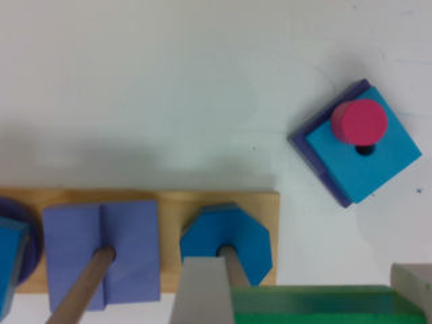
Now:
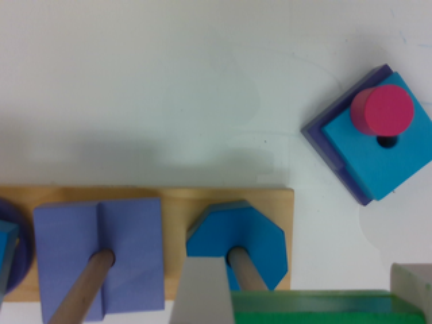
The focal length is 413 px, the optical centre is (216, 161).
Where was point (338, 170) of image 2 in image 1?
[320, 175]
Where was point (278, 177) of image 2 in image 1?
[266, 181]
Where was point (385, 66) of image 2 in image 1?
[364, 81]
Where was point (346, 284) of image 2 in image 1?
[328, 279]
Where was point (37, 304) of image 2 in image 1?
[45, 295]
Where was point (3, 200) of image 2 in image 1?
[14, 201]
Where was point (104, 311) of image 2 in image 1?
[106, 301]
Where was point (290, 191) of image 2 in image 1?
[276, 194]
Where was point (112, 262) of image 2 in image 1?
[113, 258]
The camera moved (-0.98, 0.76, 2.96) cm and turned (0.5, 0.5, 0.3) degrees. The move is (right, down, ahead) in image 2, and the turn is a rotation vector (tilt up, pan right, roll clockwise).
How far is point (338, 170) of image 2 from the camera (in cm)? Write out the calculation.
Same point in image 1: (320, 175)
Lens distortion: small
With the camera's turn undone = (320, 175) rotated by (-0.5, -0.5, -0.3) degrees = (316, 178)
Parallax in x = 316 - 338 = -22 px
Pixels from centre = 316 - 216 = 100 px
Depth = (focal length · move right - pixels from centre · move ahead) / parallax = (413 · (-0.98) - 100 · 2.96) / (-22) = (-404.74 - 296) / (-22) = -700.74 / (-22) = 31.9 cm
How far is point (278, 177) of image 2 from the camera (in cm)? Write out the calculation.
Same point in image 1: (266, 181)
Lens distortion: small
With the camera's turn undone = (266, 181) rotated by (-0.5, -0.5, -0.3) degrees = (262, 184)
Parallax in x = 262 - 278 = -16 px
Pixels from centre = 262 - 216 = 46 px
Depth = (focal length · move right - pixels from centre · move ahead) / parallax = (413 · (-0.98) - 46 · 2.96) / (-16) = (-404.74 - 136.16) / (-16) = -540.9 / (-16) = 33.8 cm
